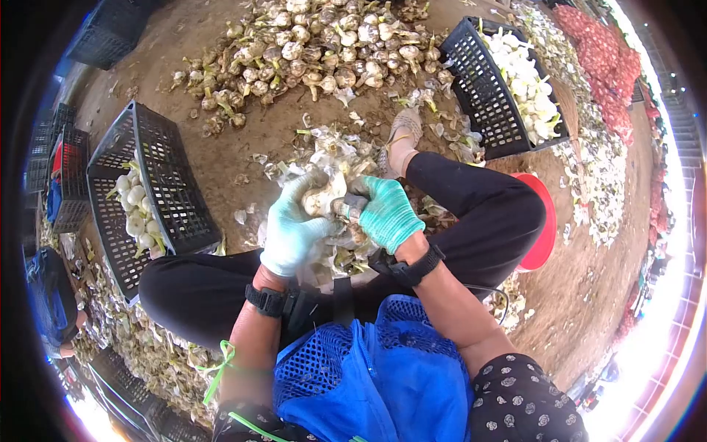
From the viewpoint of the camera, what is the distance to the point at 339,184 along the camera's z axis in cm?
26.6

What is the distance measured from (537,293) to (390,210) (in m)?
1.117

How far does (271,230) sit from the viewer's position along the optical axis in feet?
0.828

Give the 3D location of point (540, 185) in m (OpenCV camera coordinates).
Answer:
(0.493, -0.099, 0.496)

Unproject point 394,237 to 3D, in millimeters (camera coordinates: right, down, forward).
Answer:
(30, 18, 239)

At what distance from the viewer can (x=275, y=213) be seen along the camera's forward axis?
9.84 inches

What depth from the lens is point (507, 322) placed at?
762mm

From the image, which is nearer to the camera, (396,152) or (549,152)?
(396,152)

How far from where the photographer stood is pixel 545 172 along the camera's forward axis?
801 millimetres

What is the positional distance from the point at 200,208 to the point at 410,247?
57.7 centimetres

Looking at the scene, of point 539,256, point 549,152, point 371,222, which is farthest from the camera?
point 549,152

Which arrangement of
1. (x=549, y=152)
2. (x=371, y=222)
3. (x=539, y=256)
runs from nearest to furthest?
(x=371, y=222), (x=539, y=256), (x=549, y=152)

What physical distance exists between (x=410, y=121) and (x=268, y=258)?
1.689 feet

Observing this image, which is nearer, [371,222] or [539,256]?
[371,222]

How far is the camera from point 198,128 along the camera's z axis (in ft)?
1.646

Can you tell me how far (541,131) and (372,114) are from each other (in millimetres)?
509

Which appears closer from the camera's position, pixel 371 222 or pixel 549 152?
pixel 371 222

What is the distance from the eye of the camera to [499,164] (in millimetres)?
719

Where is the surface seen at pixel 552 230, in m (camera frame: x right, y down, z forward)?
(0.548, 0.028, 0.499)

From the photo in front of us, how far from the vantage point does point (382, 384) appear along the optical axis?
14.7 centimetres

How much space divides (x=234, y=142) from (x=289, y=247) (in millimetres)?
476

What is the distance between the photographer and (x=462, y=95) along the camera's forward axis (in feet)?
2.094

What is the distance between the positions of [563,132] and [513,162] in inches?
10.36
